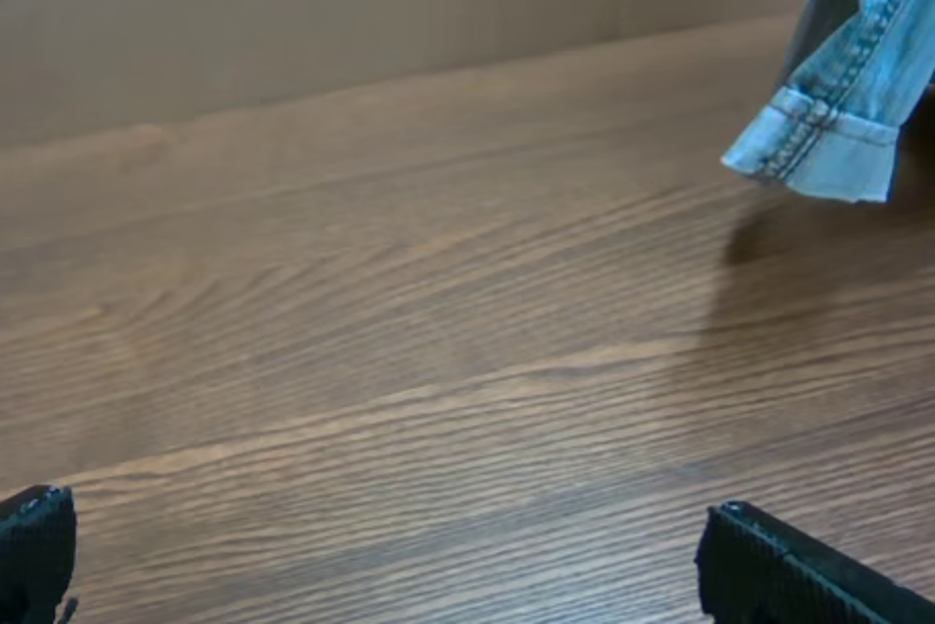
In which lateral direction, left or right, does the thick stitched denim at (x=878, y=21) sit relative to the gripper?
right
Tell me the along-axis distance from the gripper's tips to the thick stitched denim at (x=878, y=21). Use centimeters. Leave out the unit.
22.2
